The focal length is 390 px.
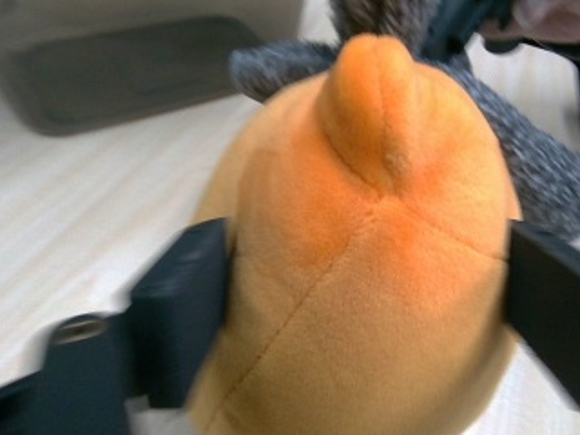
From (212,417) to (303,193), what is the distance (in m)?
0.054

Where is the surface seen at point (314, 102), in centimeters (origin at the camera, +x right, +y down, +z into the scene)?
(0.6, -2.5, 8.6)

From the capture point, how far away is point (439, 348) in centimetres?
7.6

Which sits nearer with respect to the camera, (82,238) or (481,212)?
(481,212)

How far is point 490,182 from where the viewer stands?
0.081m

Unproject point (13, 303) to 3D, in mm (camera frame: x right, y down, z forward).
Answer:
(-126, 39, 191)

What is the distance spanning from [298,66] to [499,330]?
111mm

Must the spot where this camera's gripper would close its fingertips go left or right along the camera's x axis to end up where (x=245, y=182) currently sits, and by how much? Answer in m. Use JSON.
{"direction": "left", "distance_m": 0.031}

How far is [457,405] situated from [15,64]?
0.856 ft

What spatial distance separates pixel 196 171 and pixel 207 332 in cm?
18.5

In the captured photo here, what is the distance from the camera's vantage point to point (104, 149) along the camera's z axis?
257 millimetres

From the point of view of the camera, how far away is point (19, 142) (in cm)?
25.7

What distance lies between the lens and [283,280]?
80 millimetres

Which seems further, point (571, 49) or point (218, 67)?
point (218, 67)

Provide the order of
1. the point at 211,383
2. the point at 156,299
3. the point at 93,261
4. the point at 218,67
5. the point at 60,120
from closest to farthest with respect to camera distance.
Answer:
1. the point at 156,299
2. the point at 211,383
3. the point at 93,261
4. the point at 60,120
5. the point at 218,67

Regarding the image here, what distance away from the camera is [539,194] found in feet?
0.417

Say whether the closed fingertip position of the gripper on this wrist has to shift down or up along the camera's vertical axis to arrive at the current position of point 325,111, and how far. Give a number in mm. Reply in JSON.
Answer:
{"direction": "up", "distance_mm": 29}

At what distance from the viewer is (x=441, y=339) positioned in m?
0.076

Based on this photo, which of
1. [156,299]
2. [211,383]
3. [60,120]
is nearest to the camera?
[156,299]

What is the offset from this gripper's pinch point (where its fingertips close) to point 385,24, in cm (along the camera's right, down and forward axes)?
(0.7, -6.4, 0.4)

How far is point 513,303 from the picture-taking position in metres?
0.083

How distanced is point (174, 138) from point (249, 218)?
20.0 cm

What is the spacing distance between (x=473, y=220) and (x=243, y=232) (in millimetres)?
50

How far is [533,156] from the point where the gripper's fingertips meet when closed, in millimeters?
69

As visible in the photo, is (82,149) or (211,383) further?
(82,149)

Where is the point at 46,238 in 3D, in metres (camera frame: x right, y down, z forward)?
(-0.125, 0.011, 0.214)

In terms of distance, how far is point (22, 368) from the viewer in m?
0.174
